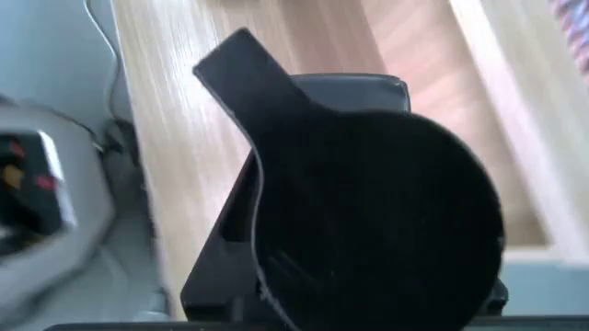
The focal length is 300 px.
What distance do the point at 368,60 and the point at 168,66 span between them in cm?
38.1

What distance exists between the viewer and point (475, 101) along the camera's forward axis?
1.540 ft

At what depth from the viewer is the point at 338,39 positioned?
0.579 meters

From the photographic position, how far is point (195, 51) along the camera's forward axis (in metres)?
0.437

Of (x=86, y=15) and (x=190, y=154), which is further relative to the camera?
(x=86, y=15)

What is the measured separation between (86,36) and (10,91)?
11.62 inches

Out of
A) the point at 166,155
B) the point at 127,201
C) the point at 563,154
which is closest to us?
the point at 563,154

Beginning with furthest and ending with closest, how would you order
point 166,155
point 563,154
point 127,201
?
point 127,201 > point 166,155 > point 563,154

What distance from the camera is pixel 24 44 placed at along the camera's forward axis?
37.53 inches

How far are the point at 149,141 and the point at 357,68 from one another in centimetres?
39.9

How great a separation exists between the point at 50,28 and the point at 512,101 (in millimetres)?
1314

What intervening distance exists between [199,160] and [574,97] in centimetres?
47.7

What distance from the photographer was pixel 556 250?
0.289m

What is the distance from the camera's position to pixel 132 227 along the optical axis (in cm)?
93.9

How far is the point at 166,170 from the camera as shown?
373mm

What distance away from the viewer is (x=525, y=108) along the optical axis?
29.0 centimetres

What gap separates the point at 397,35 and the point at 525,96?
0.339m

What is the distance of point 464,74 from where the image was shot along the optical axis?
481 millimetres

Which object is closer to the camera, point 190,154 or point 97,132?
point 190,154

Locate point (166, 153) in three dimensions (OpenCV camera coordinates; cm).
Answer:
(-16.2, -1.4, 37.9)

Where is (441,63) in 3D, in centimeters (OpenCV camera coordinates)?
(25.2, -17.2, 51.2)

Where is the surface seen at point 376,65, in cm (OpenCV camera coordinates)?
(16.6, -19.8, 60.5)
